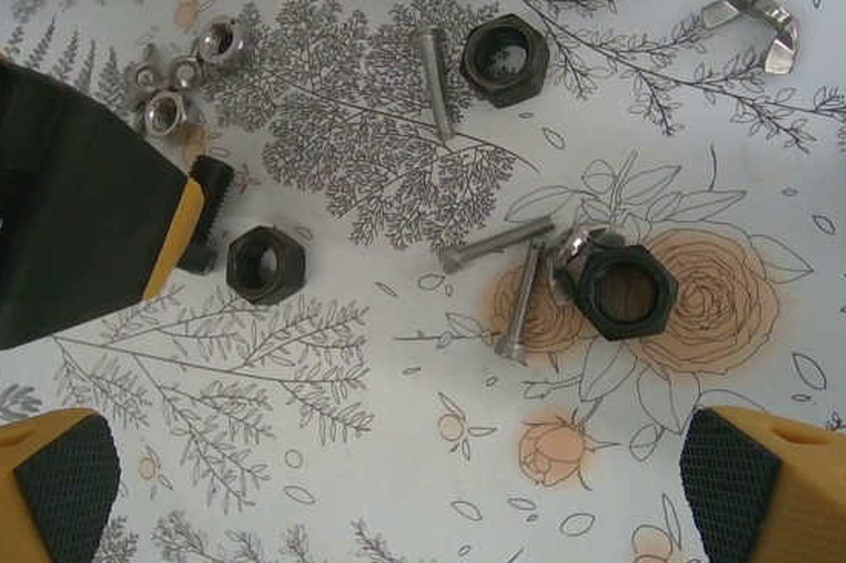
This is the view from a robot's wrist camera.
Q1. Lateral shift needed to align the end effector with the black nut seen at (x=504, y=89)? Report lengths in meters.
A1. right: 0.030m

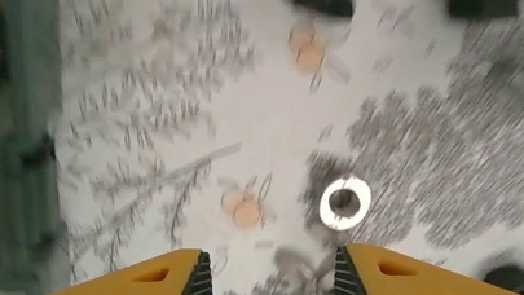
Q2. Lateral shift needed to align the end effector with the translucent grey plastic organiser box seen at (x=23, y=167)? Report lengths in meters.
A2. left: 0.064m

